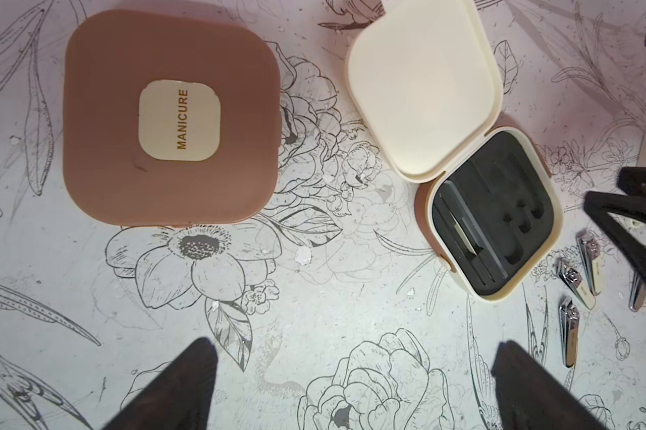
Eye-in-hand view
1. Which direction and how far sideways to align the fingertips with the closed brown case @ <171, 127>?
Left: 10.3 cm.
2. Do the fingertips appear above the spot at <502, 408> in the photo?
Yes.
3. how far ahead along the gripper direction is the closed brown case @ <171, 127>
11.5 cm.
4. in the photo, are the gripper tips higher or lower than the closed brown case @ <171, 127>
Lower.
